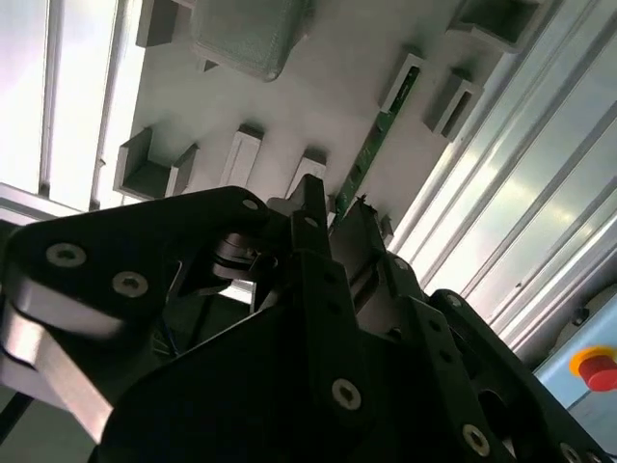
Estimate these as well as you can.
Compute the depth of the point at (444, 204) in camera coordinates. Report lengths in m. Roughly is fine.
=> ~0.29 meters
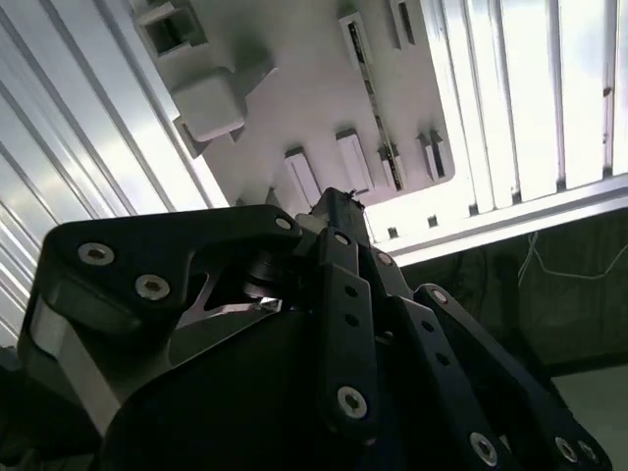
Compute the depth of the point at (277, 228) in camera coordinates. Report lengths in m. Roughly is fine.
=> ~0.11 meters
